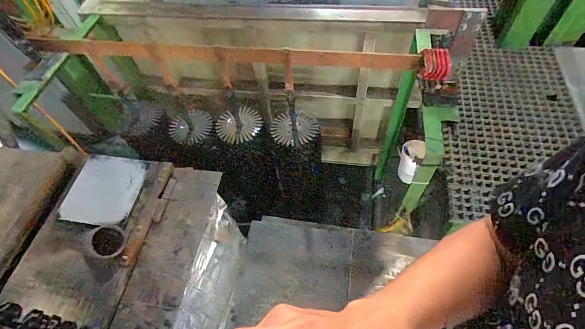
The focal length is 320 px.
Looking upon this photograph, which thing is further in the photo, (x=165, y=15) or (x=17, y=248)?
(x=165, y=15)

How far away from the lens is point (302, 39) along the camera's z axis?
153.1cm

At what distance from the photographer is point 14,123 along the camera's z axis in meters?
1.555

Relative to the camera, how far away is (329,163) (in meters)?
2.476

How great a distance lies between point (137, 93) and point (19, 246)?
2.752 ft

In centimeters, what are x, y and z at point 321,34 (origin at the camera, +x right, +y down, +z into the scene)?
(13.5, -60.1, 148.8)

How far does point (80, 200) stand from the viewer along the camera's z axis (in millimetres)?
1049

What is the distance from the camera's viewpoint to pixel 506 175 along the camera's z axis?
4.600 ft

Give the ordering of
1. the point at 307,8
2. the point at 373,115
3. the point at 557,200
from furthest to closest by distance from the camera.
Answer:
the point at 373,115 → the point at 307,8 → the point at 557,200

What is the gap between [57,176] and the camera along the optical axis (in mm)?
1033

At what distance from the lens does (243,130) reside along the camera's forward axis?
1550 mm

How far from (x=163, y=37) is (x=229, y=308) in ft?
4.326

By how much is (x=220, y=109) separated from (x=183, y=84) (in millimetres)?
285

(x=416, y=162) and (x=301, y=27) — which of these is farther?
(x=301, y=27)

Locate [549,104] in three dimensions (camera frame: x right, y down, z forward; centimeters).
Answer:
(124.4, -29.0, 156.2)

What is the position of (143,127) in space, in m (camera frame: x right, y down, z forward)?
(-0.797, -0.197, 1.725)

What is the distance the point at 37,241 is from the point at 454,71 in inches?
54.59

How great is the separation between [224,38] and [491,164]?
1.355m

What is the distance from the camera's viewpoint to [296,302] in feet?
4.574

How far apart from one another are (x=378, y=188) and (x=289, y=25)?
1.596 metres

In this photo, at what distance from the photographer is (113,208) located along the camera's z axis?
3.549 ft

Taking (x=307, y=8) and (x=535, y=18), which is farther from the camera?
(x=535, y=18)

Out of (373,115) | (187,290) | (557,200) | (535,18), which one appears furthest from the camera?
(373,115)
